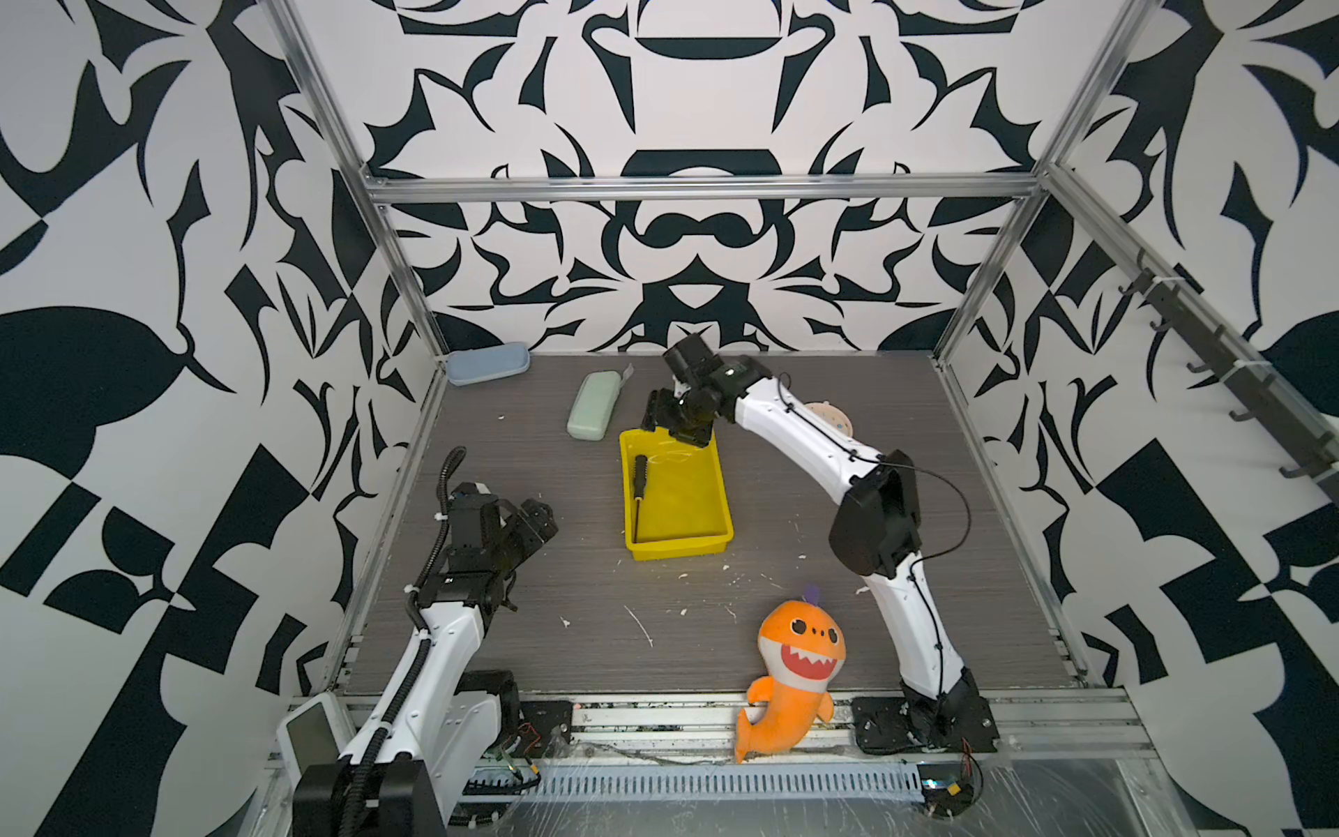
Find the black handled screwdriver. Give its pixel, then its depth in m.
(641, 460), 1.028 m
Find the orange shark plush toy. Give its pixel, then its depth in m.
(800, 639), 0.752 m
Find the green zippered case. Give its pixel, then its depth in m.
(592, 411), 1.085 m
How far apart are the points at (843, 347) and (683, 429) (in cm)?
62.2
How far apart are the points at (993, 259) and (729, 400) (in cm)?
74.8
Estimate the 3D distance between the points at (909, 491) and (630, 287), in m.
0.742
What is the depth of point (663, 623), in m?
0.854
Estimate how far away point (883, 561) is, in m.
0.585
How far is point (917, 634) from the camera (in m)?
0.625
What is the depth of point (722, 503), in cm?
91.1
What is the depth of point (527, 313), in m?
1.191
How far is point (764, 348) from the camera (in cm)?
127.6
